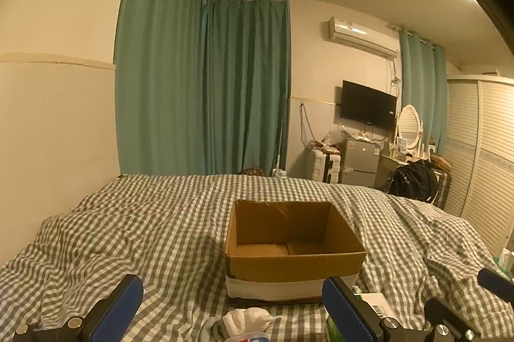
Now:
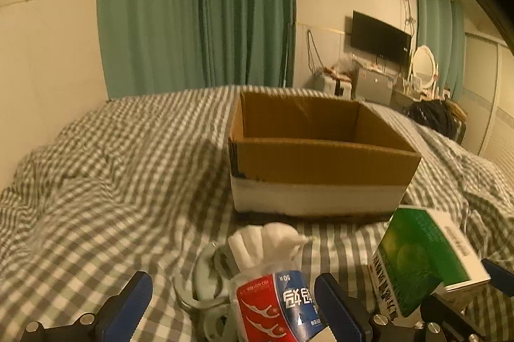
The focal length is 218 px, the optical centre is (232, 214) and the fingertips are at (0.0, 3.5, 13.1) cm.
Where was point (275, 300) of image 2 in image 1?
out of view
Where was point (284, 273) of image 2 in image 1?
[255, 338]
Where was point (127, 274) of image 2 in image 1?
[158, 335]
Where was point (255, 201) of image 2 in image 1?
[242, 292]
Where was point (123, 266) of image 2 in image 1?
[155, 330]
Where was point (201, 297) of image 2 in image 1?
out of view
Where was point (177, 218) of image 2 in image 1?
[187, 301]
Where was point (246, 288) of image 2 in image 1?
out of view
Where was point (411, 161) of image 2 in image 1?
[361, 257]
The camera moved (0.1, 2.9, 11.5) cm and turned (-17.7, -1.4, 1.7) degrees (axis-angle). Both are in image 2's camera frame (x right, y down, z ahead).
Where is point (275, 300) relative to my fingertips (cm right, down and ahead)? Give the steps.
Same point in image 1: out of view, so can't triangulate
Estimated depth ≈ 12.9 cm
Right of the camera ≈ 2.7 cm
Down from the camera ≈ 5.5 cm
Offset = (right, down, depth) - fingertips = (2.7, 5.5, 12.9) - (0.0, 3.5, 13.1) = (2.7, 2.0, -0.2) cm
Would closing now pinch that exact spot? no
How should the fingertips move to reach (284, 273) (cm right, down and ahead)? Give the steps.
Same point in image 1: (255, 338)
Lens distortion: too large to triangulate
Estimated depth ≈ 14.3 cm
Right of the camera ≈ 3.6 cm
Down from the camera ≈ 4.0 cm
Offset = (right, down, depth) - fingertips = (3.6, 4.0, 14.3) - (0.0, 3.5, 13.1) = (3.6, 0.5, 1.2) cm
Would closing now pinch that exact spot? maybe
